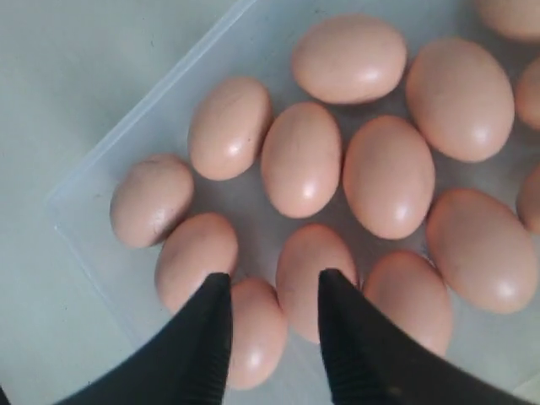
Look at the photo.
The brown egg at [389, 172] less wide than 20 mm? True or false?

false

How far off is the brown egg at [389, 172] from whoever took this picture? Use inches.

approximately 7.3 in

